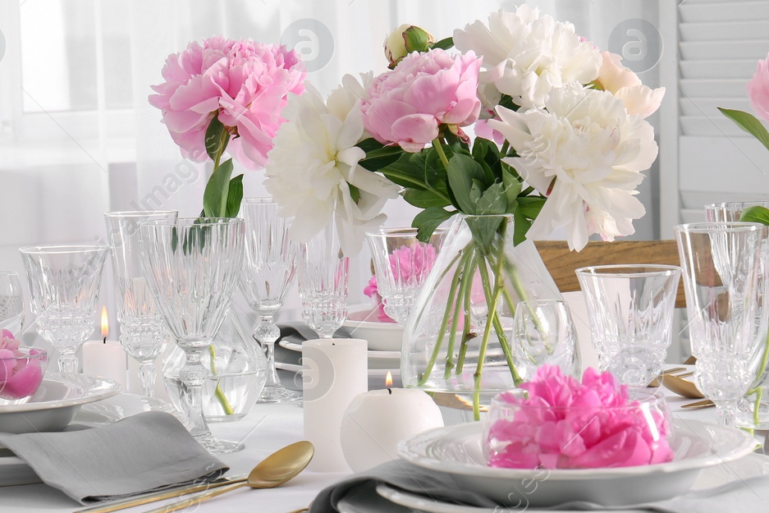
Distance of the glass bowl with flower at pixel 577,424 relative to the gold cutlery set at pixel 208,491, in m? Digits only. 0.308
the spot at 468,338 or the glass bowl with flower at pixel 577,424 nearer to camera glass bowl with flower at pixel 577,424
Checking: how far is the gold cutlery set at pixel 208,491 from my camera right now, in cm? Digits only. 143.6
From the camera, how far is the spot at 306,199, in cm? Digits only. 154.3
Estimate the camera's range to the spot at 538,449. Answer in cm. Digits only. 128.5
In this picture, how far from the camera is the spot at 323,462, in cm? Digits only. 153.7
